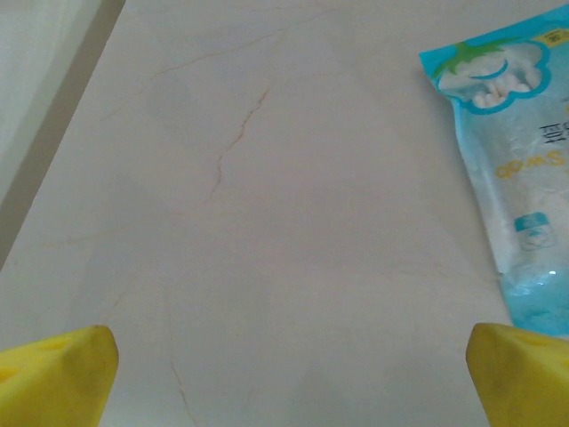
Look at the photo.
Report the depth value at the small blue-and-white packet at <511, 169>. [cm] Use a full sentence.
The small blue-and-white packet at <511, 169> has a depth from the camera of 17.9 centimeters.
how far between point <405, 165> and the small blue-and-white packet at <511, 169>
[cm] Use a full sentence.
The distance from point <405, 165> to the small blue-and-white packet at <511, 169> is 5.4 centimeters.
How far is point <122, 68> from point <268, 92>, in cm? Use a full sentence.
The direct distance between point <122, 68> and point <268, 92> works out to 17.7 centimeters.
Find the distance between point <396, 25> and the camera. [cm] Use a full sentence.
The distance from the camera to point <396, 25> comes out to 25.6 centimeters.
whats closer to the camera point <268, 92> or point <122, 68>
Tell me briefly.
Depth-wise, of point <268, 92> and point <122, 68>, the nearer is point <268, 92>.
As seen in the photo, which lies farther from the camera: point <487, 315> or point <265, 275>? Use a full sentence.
Looking at point <487, 315> and point <265, 275>, the one further back is point <265, 275>.
